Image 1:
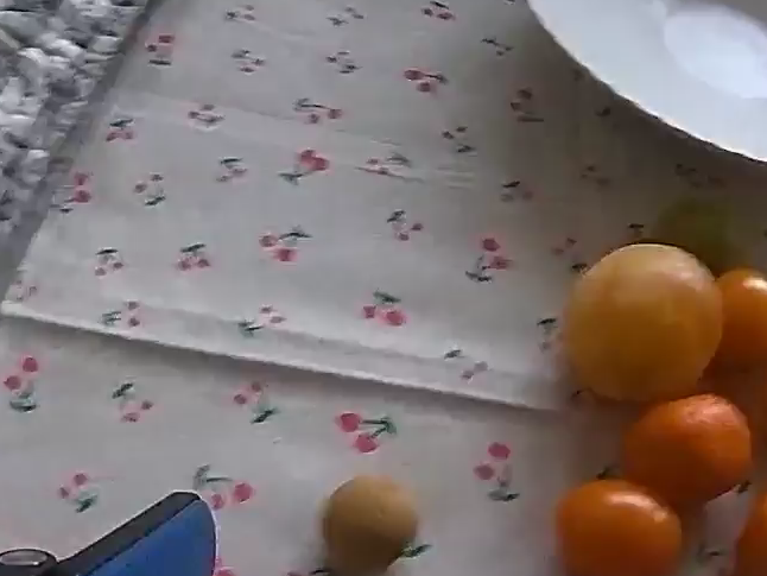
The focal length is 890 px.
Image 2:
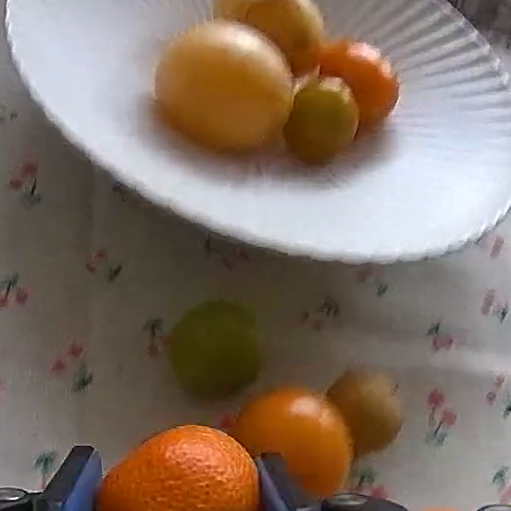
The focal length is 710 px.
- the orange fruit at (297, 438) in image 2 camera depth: 0.18 meters
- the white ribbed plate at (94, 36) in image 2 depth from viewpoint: 0.25 meters
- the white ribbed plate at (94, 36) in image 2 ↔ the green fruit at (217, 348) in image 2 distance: 0.13 meters
